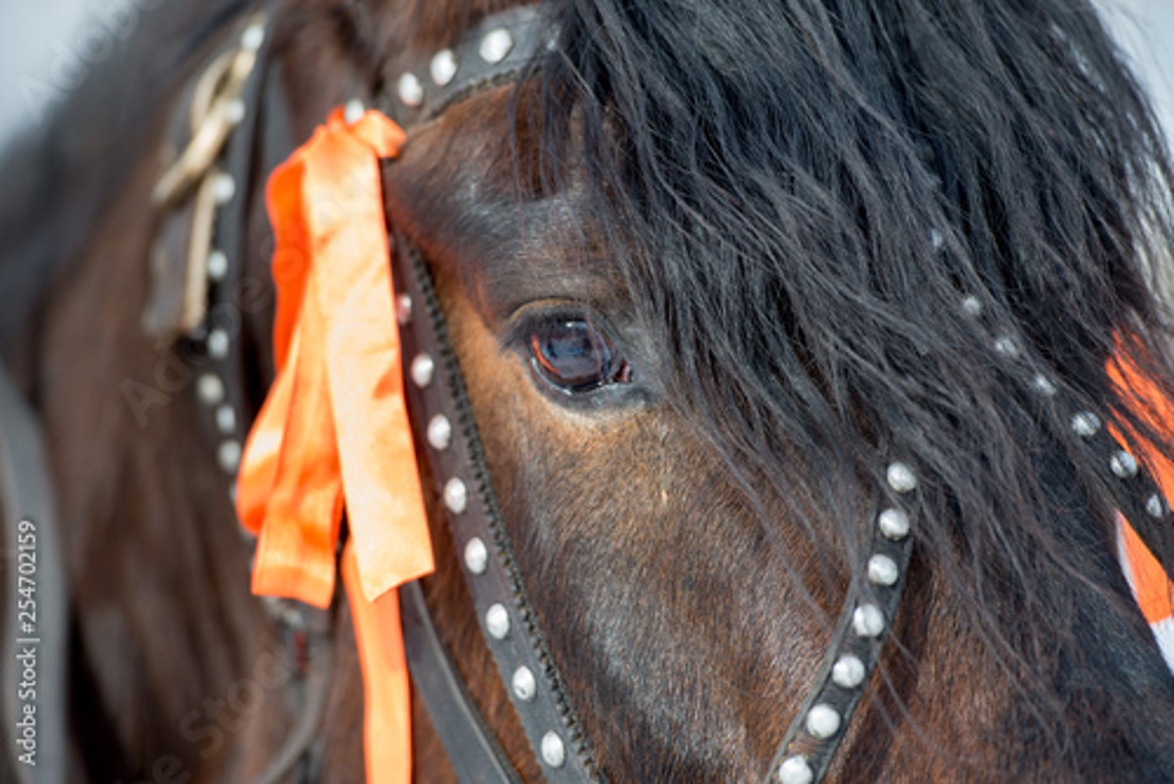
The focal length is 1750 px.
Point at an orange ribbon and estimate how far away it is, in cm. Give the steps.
Pixel: (332, 383)
Edges: (327, 604), (336, 111)
Size in pixels = √((336 - 327)² + (604 - 111)²) = 493 px
Real size ≈ 18.0 cm
Distance from the camera = focal length × real size / size in pixels = 1750 × 18.0 / 493 = 63.9 cm
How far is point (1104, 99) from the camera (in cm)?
61.2
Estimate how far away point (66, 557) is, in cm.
80.2
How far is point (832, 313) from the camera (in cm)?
54.4
